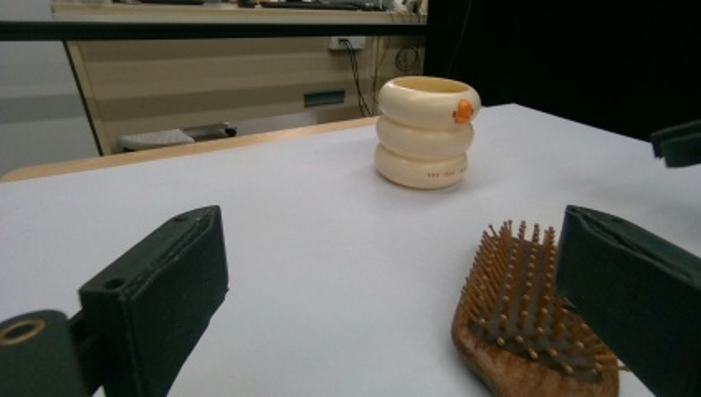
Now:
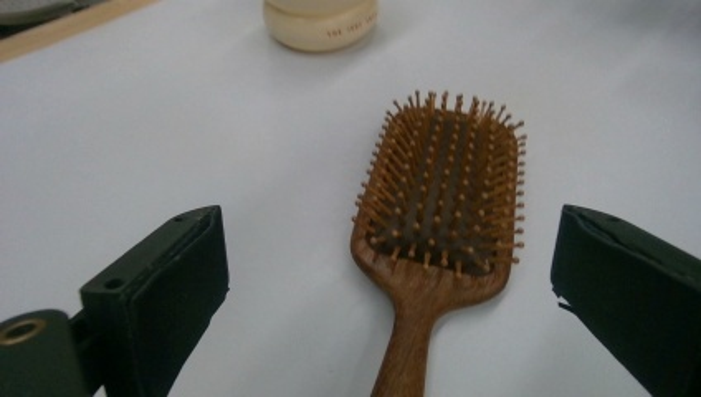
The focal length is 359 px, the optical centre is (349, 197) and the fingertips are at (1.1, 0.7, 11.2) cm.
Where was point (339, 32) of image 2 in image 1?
[437, 174]
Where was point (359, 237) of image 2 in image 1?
[461, 324]
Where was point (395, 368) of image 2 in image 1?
out of view
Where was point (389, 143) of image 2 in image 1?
[488, 254]
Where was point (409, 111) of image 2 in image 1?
[504, 235]
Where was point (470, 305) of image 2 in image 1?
out of view
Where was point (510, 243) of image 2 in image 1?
[615, 358]
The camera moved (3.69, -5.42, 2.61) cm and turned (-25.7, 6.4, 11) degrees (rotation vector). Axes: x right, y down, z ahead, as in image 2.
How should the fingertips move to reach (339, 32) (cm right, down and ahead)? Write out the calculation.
Match in image 1: (437, 174)
Lens distortion: small
With the camera's turn undone = (437, 174) rotated by (25.7, -6.4, -11) degrees = (381, -17)
Disparity in y = -17 - 32 = -49 px
Pixels from centre = -17 - 197 = -214 px
Depth = (focal length × move down - pixels from centre × move ahead) / disparity = (359 × (-5.42) - (-214) × 2.61) / (-49) = (-1945.78 - (-558.54)) / (-49) = -1387.24 / (-49) = 28.3 cm
Right of the camera = (x - centre x) × depth / focal length = (339 - 349) × 28.3 / 359 = -0.8 cm
Down from the camera = (y - centre y) × depth / focal length = (32 - 197) × 28.3 / 359 = -13.0 cm
Offset = (right, down, depth) - fingertips = (-0.8, -13.0, 28.3) - (1.1, 0.7, 11.2) = (-1.9, -13.7, 17.1) cm
Between the fingers? no
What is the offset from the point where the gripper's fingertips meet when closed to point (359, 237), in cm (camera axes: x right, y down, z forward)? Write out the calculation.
Match in image 1: (461, 324)
Lens distortion: small
With the camera's turn undone = (461, 324) rotated by (25.7, -6.4, -11) degrees = (420, 139)
Disparity in y = 139 - 237 = -98 px
Pixels from centre = 139 - 197 = -58 px
Depth = (focal length × move down - pixels from centre × move ahead) / disparity = (359 × (-5.42) - (-58) × 2.61) / (-98) = (-1945.78 - (-151.38)) / (-98) = -1794.4 / (-98) = 18.3 cm
Right of the camera = (x - centre x) × depth / focal length = (359 - 349) × 18.3 / 359 = 0.5 cm
Down from the camera = (y - centre y) × depth / focal length = (237 - 197) × 18.3 / 359 = 2.0 cm
Offset = (right, down, depth) - fingertips = (0.5, 2.0, 18.3) - (1.1, 0.7, 11.2) = (-0.6, 1.3, 7.1) cm
Between the fingers? no
